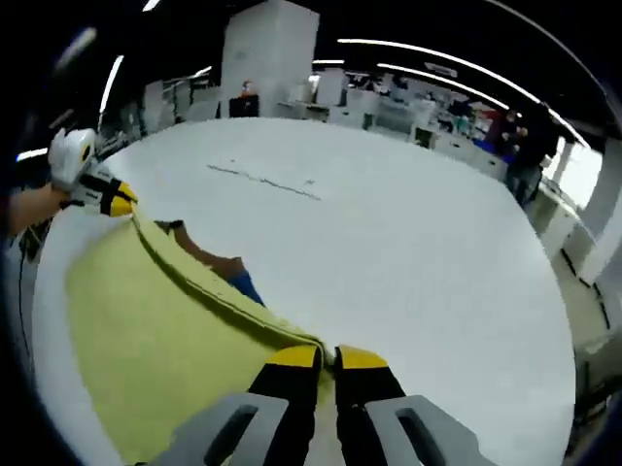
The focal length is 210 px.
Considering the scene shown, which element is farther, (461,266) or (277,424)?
(461,266)

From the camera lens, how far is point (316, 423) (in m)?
0.092

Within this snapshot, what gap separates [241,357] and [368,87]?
5047 millimetres

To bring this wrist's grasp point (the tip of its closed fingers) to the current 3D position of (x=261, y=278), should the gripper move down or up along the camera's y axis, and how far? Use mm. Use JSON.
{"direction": "up", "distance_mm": 31}

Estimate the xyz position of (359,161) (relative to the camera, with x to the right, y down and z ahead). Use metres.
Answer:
(0.078, -0.191, 0.412)

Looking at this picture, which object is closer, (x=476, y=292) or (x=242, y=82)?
(x=476, y=292)

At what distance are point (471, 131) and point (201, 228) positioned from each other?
6.051 meters

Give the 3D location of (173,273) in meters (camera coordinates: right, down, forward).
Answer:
(-0.133, 0.021, 0.148)

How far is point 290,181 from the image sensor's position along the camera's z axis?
31.5 centimetres

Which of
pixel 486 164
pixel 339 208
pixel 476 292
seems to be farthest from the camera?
pixel 486 164

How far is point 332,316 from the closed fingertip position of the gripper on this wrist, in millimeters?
24

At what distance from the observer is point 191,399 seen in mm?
81

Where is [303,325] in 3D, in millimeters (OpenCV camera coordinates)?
(-14, 56, 144)

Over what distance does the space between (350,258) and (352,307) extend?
5.4 cm

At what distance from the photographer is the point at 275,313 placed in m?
0.150

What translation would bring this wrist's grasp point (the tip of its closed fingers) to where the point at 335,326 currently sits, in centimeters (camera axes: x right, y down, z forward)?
(-0.2, 0.1, 1.7)

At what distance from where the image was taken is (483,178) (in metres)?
0.517

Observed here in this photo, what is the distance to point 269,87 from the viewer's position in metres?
1.980

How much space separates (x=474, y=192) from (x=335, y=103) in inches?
83.33

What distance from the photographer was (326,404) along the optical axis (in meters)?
0.100

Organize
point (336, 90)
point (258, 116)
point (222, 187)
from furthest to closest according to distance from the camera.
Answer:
point (258, 116) > point (336, 90) > point (222, 187)

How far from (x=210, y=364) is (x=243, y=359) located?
2.3 centimetres

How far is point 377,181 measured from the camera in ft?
1.122

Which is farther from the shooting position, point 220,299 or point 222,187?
point 222,187

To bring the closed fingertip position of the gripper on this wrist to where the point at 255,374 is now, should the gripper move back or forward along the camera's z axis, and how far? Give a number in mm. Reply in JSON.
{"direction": "back", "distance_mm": 24}

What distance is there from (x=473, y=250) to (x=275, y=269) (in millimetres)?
246

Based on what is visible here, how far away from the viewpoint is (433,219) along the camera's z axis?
26.6 cm
